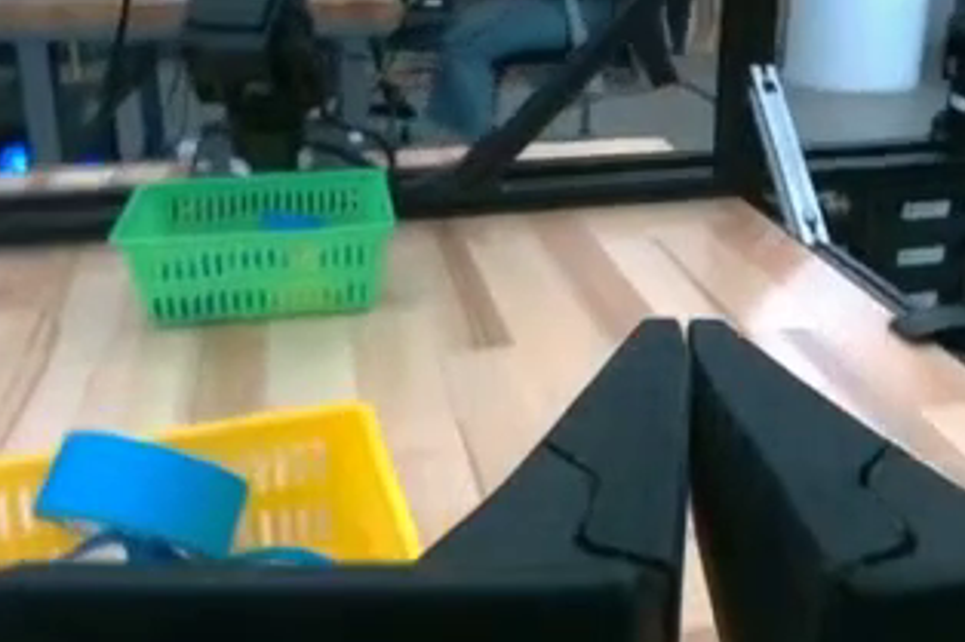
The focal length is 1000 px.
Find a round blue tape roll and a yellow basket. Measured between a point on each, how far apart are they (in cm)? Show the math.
Round blue tape roll: at (130, 486), depth ≈ 29.4 cm
Yellow basket: at (315, 459), depth ≈ 37.2 cm
Gap across the image ≈ 3.6 cm
Depth gap = 37.2 − 29.4 = 7.8 cm
Distance = √(gap across the image² + depth gap²) = √(3.6² + 7.8²) = 8.6 cm
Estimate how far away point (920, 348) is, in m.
0.56
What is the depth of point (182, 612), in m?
0.04
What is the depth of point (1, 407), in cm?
47.6
